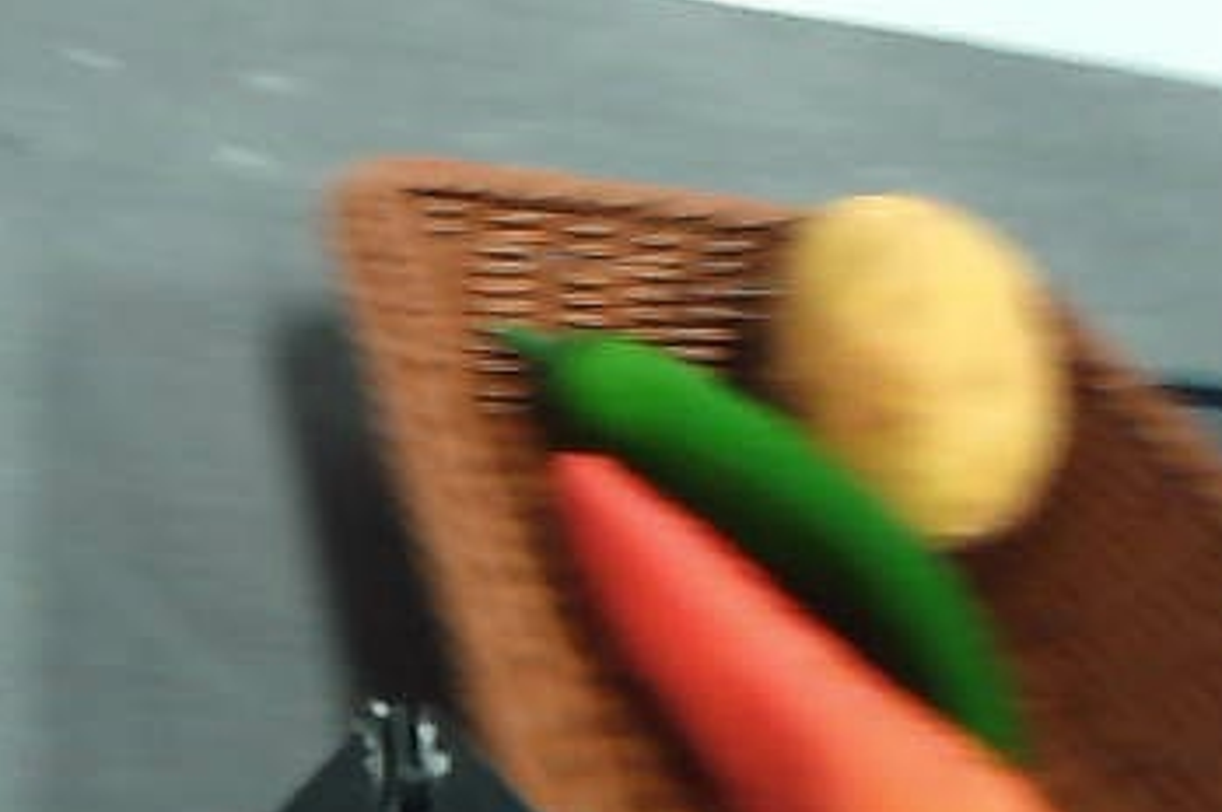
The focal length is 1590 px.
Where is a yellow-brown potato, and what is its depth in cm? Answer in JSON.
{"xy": [919, 344], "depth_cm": 35.6}
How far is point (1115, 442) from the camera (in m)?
0.365
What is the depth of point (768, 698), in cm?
28.3
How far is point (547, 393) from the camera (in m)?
0.378
